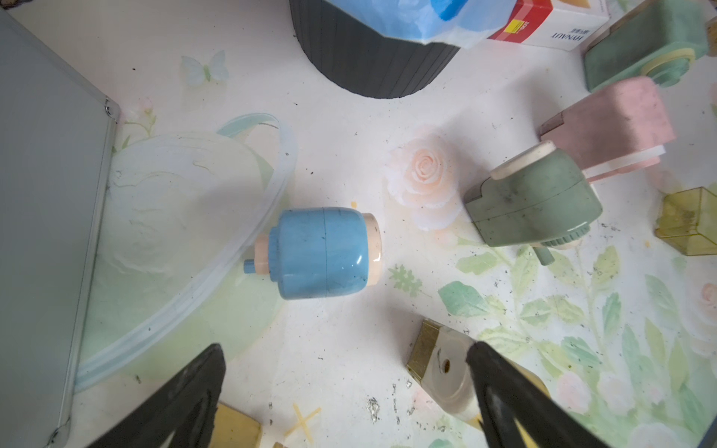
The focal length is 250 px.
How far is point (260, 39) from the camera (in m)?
0.261
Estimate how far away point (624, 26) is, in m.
0.282
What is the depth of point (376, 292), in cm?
23.5
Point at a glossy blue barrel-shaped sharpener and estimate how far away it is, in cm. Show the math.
Pixel: (317, 254)
Endpoints: (254, 256), (380, 249)
Span in pixels = sqrt((380 - 254)^2 + (256 - 249)^2) = 126 px
True span ≈ 8.0 cm
Distance = focal length * true span / span in pixels = 250 * 8.0 / 126 = 15.9 cm
